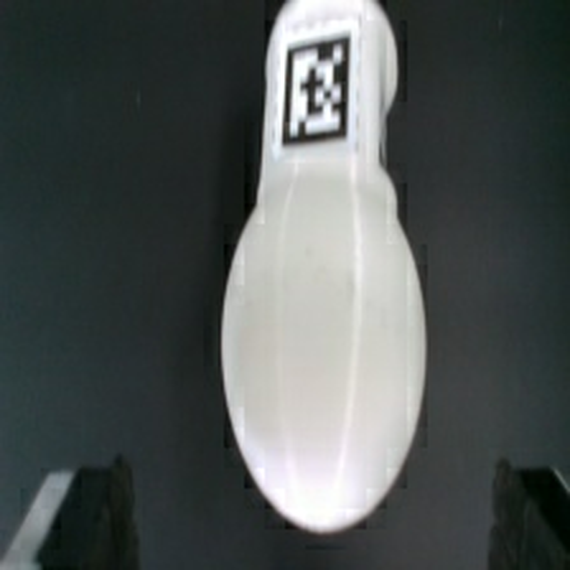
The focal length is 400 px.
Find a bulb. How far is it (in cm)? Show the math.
Position in the image: (324, 332)
Endpoints: (232, 265), (413, 265)
Size in pixels = 413 - 232 = 181 px
Real size ≈ 4.9 cm
Distance from the camera = focal length × real size / size in pixels = 400 × 4.9 / 181 = 10.8 cm
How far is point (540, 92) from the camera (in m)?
0.167
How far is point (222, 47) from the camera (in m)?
0.162
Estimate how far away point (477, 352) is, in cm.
15.5
